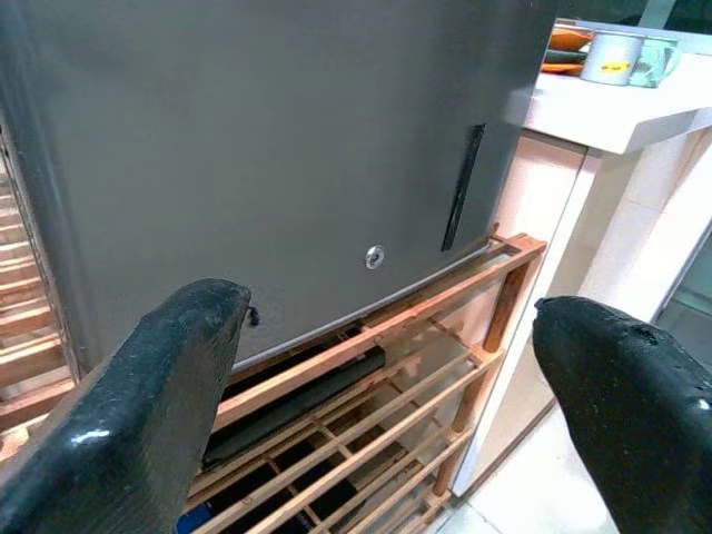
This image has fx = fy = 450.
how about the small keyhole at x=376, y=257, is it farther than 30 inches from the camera no
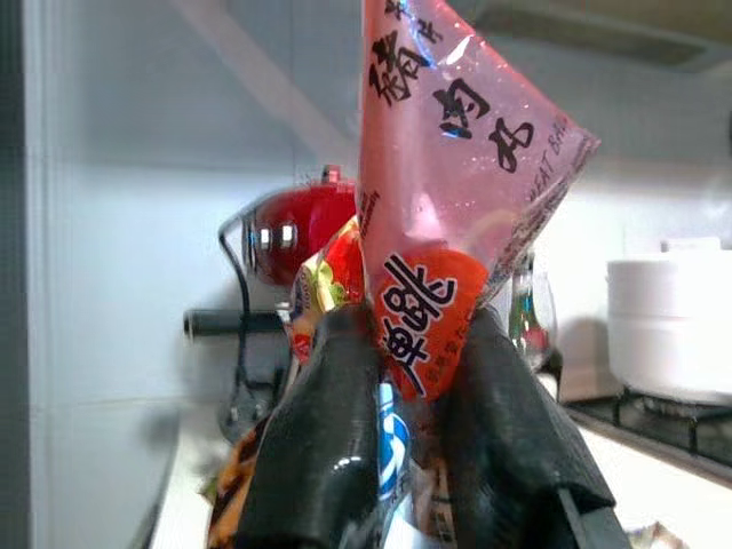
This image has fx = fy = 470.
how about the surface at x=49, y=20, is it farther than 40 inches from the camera no
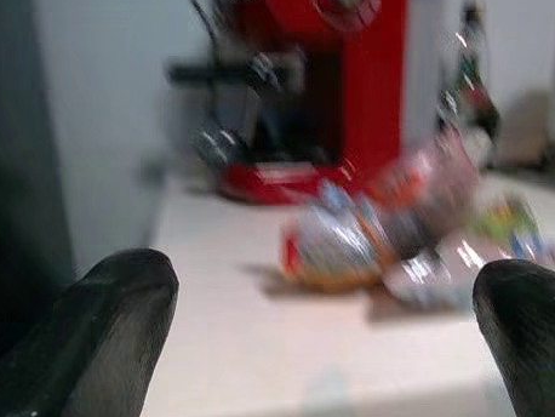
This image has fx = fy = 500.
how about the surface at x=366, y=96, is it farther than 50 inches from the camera no
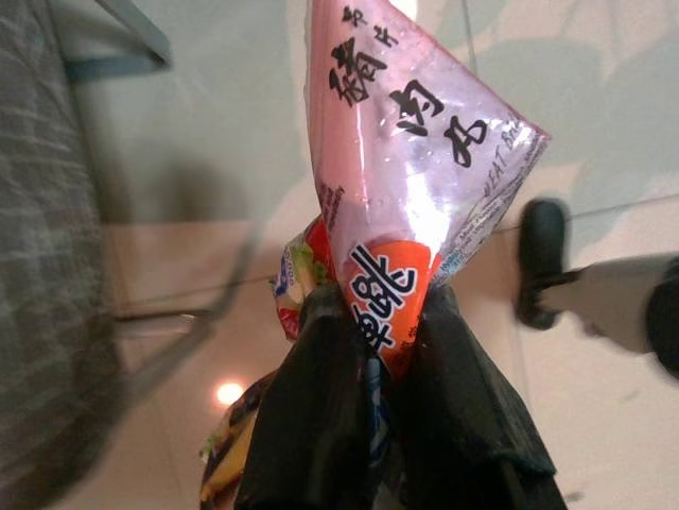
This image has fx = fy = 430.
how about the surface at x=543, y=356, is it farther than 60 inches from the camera no
